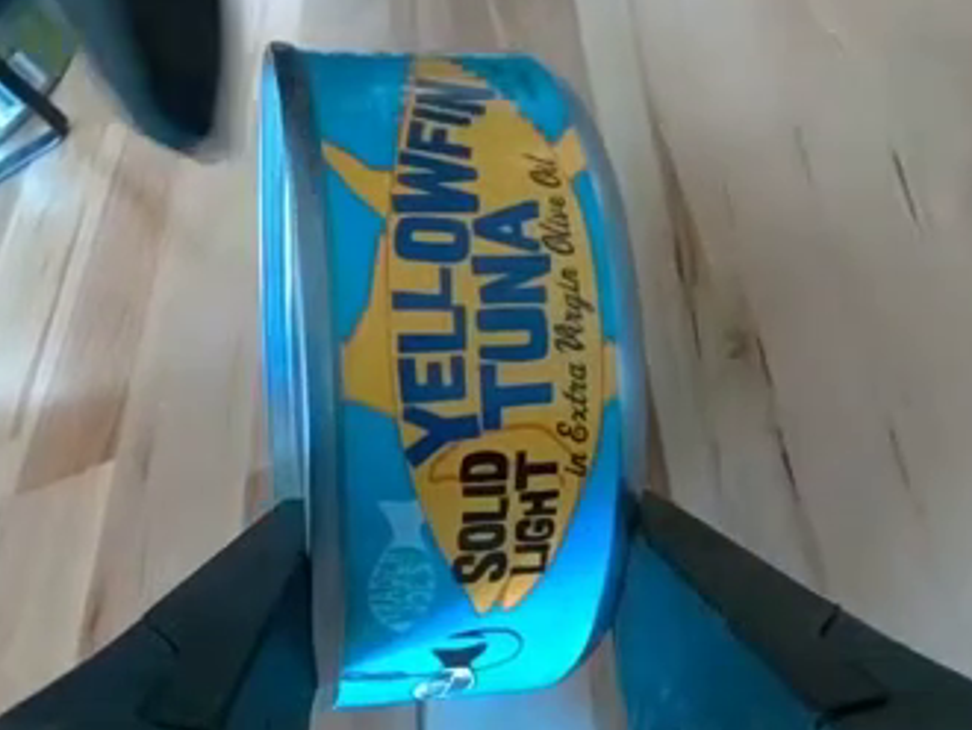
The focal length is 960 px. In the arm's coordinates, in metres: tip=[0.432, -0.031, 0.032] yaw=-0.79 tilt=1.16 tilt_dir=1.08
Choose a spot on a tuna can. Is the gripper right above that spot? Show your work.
Tuna can: pixel (458, 342)
Where the gripper would land: (462, 545)
Error right in the image ≈ 0.015 m
Error up in the image ≈ 0.004 m
Image right, in the arm's axes = (cos(yaw), sin(yaw)) = (cos(-0.79), sin(-0.79)) = (0.704, -0.710)
Image up, in the arm's axes = (-sin(yaw), cos(yaw)) = (0.710, 0.704)
Move = error right × image right + error up × image up = 0.015 × (0.704, -0.710) + 0.004 × (0.710, 0.704) = (0.013, -0.008) m
New position = tip + move = (0.432, -0.031) + (0.013, -0.008) = (0.445, -0.039) m
Distance to move = √(0.013² + (-0.008)²) = 0.015 m
Lined up (within 0.02 m)? 0.015 < 0.02, so yes
